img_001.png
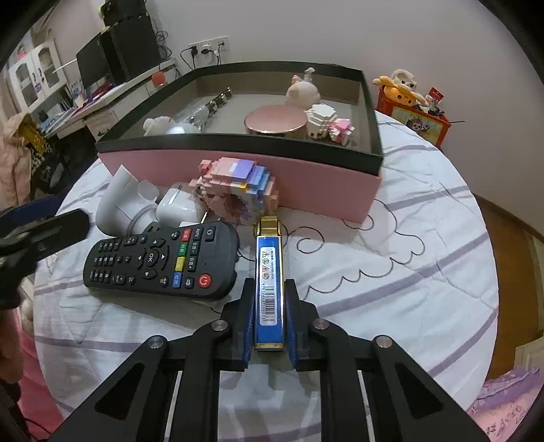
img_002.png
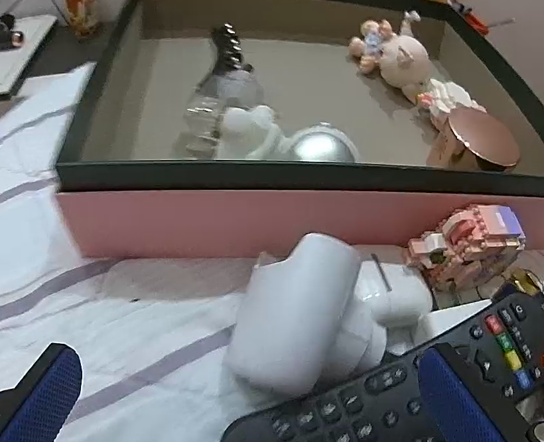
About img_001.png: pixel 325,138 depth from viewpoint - 0.19 meters
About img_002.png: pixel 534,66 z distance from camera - 1.27 meters
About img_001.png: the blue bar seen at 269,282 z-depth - 0.11 meters
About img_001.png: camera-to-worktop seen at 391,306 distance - 0.11 meters
